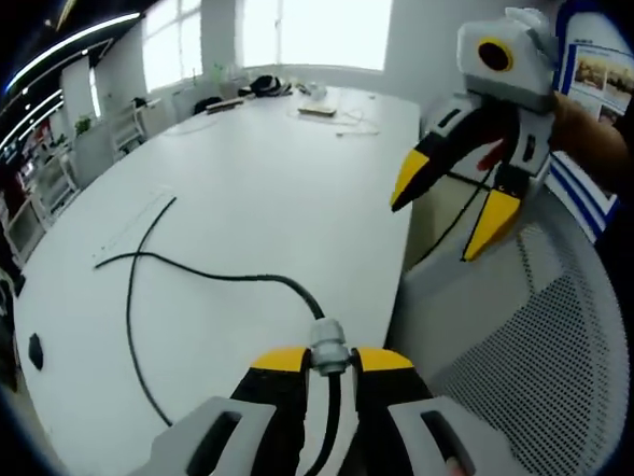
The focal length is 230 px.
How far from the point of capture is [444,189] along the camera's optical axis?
1.892 metres

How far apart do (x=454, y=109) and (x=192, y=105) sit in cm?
155.3

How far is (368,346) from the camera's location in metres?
0.251

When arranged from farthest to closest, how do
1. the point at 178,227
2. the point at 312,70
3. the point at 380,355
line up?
the point at 312,70 > the point at 178,227 > the point at 380,355

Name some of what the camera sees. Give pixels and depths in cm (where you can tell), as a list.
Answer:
- mesh chair seat (521, 351)
- pale grey cable gland (328, 347)
- white table (284, 167): 54.7 cm
- black cable (227, 278)

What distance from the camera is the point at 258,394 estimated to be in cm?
6.2

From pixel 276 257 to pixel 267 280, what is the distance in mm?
43

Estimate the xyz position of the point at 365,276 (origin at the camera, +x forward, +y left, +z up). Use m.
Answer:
(0.327, -0.071, -0.056)

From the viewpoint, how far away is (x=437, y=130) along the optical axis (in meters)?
0.149

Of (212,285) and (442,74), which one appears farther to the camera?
(442,74)

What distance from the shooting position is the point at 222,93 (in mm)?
1321

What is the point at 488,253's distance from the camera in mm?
188

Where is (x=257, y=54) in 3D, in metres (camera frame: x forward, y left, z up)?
(1.777, 0.659, 1.942)

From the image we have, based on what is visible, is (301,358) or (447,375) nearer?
(301,358)

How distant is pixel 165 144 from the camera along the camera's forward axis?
2.434 feet

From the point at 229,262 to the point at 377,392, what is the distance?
319mm

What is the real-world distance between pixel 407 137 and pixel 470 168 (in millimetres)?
1692

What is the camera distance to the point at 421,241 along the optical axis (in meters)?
1.411
